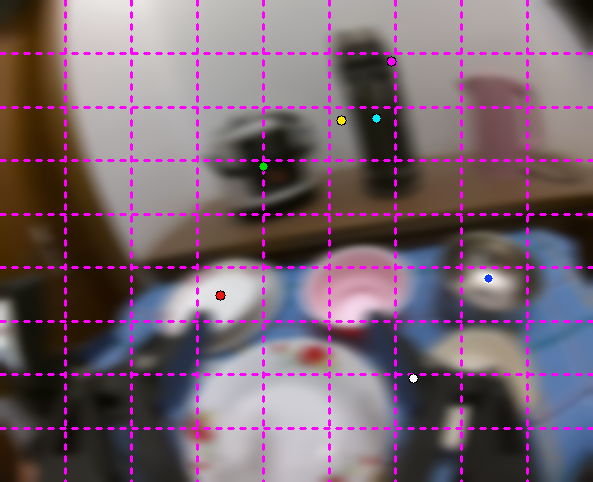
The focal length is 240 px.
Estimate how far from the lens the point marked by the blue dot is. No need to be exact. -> 8 inches
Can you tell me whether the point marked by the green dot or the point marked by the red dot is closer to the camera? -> the point marked by the red dot
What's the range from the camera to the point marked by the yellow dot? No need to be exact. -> 26 inches
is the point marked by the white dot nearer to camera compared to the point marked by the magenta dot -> yes
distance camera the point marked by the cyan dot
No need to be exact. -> 14 inches
